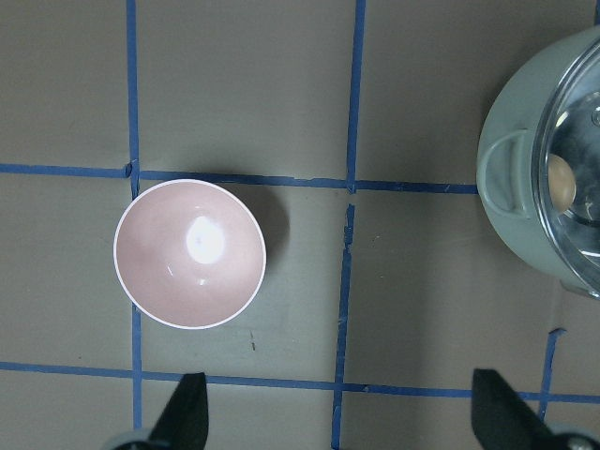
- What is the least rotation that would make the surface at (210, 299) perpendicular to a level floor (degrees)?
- 22°
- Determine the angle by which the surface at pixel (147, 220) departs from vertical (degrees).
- 23°
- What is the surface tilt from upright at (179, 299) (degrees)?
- 17°
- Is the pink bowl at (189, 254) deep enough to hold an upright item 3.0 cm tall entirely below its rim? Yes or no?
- yes
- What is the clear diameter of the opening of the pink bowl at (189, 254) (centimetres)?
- 13.8 cm
